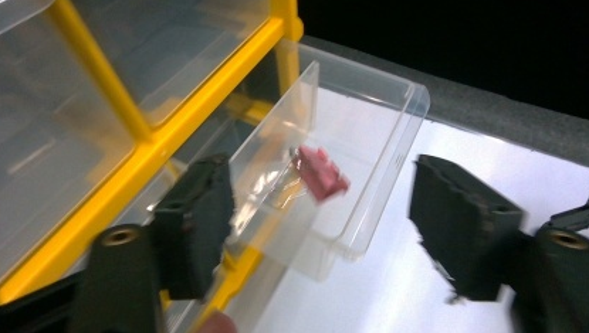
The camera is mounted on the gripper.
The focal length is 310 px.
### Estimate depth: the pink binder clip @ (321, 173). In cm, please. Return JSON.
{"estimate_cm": 22.9}

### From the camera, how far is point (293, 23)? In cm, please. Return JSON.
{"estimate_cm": 20.6}

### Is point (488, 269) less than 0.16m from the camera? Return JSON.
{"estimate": true}

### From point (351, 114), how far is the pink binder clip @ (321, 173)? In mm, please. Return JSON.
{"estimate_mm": 50}

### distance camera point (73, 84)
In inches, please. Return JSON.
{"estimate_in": 4.2}

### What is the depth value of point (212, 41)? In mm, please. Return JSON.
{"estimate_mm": 163}

